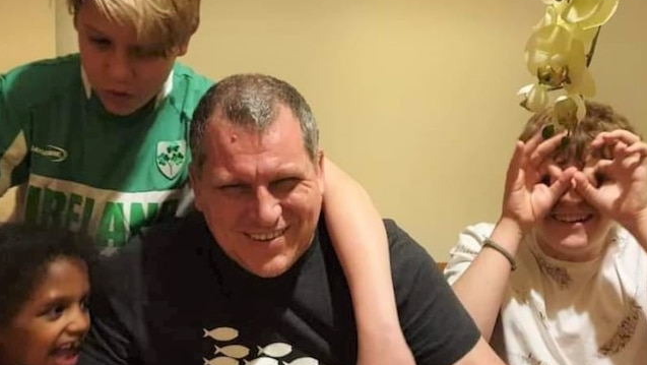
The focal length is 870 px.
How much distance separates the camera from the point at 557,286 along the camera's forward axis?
1519 millimetres

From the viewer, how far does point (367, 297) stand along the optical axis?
120 cm

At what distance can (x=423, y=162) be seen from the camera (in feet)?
7.87

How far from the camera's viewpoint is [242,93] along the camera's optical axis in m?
1.20

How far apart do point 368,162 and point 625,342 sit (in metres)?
1.00

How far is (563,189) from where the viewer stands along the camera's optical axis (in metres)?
1.45

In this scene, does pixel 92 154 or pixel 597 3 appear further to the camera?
pixel 92 154

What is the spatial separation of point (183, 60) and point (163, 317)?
3.40ft

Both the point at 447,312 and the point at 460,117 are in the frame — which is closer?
the point at 447,312

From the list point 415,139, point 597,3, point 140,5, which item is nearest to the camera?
point 597,3

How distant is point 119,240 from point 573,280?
0.77m

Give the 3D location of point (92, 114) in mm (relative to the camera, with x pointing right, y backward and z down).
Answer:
(-354, -1323, -104)

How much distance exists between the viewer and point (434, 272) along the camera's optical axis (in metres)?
1.33

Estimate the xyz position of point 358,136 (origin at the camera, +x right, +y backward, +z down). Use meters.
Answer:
(0.09, -2.34, -0.12)

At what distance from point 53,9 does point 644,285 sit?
1.44 meters

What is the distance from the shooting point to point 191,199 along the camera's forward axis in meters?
1.40

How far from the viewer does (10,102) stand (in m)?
1.31

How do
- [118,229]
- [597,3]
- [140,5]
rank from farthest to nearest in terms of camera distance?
1. [118,229]
2. [140,5]
3. [597,3]

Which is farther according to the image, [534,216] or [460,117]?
[460,117]

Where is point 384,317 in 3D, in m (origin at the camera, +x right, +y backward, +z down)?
(0.08, -1.19, 0.18)

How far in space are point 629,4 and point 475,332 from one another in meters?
1.51

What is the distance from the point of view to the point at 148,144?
134 centimetres

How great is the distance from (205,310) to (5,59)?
1.08m
